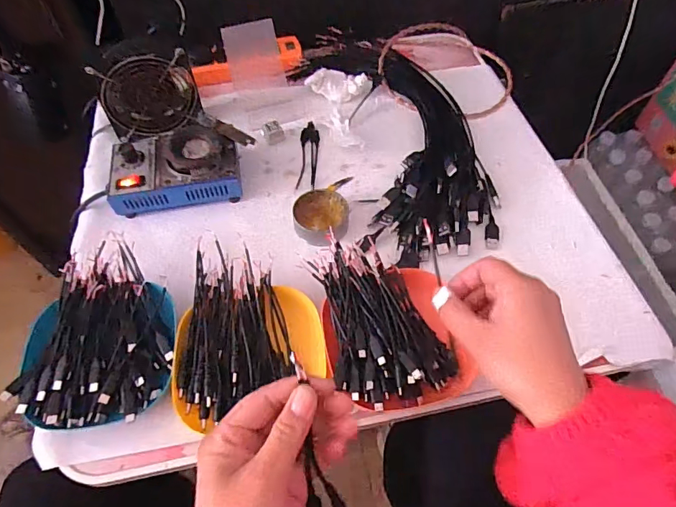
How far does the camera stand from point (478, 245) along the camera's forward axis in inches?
20.51

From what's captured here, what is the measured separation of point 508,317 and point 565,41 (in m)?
0.68

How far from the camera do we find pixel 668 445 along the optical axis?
0.834ft

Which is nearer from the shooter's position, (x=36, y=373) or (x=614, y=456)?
(x=614, y=456)

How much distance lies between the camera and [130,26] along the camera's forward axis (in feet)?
2.13

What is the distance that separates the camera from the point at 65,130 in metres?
0.72

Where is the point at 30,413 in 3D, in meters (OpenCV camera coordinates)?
(-0.264, 0.137, 0.397)

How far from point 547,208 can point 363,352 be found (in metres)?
0.30

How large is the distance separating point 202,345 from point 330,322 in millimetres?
121

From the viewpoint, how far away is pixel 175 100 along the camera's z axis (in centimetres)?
61.1

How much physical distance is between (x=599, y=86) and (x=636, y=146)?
0.22m

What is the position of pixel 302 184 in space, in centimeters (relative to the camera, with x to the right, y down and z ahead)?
(-4.5, -8.7, 58.3)

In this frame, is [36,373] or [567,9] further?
[567,9]

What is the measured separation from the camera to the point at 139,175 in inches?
21.47

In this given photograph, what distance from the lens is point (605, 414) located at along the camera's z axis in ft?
0.89

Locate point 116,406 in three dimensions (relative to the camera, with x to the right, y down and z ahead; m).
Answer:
(-0.198, 0.137, 0.412)

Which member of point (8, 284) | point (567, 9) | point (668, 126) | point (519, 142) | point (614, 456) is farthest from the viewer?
point (8, 284)

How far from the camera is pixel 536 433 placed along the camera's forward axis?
29.3 cm

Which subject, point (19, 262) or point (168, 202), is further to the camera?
point (19, 262)

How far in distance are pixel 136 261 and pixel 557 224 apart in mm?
472

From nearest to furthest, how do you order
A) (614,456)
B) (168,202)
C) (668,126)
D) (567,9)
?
(614,456) < (168,202) < (567,9) < (668,126)

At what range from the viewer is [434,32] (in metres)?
0.73

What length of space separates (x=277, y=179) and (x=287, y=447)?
38.3 centimetres
